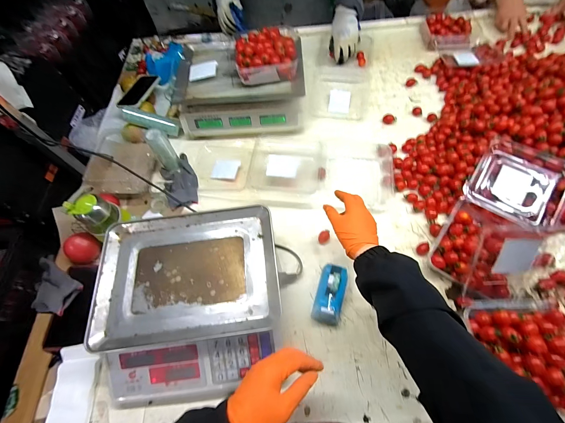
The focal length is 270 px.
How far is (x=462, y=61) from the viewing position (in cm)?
84.7

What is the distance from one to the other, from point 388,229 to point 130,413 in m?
0.641

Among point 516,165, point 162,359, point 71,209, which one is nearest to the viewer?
point 162,359

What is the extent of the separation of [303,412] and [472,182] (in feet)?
1.905

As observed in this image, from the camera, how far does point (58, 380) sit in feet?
1.705

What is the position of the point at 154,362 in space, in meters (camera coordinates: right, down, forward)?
(-0.228, 0.270, 0.481)

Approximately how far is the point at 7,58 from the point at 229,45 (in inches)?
19.82

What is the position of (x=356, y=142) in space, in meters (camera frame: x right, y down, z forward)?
(0.208, -0.191, 0.751)

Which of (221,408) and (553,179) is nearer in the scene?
(221,408)

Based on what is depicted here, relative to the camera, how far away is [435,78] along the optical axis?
2.834 feet

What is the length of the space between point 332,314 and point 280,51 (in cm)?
64.6

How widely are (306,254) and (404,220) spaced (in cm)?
24.9

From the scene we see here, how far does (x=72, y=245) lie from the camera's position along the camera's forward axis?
1.950 feet

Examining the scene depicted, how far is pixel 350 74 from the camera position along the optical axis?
885 mm

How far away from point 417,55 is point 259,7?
57.5 cm

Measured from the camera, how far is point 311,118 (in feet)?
2.613

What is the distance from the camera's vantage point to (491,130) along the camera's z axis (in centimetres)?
66.5

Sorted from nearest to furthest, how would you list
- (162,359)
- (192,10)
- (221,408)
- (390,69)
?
(221,408) → (162,359) → (390,69) → (192,10)

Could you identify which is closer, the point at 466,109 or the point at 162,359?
the point at 162,359

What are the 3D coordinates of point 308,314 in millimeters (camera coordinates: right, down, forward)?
(54, 214, 557)

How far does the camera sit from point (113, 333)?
46.0cm

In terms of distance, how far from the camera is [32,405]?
50.2 cm

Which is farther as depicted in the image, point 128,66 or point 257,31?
point 128,66
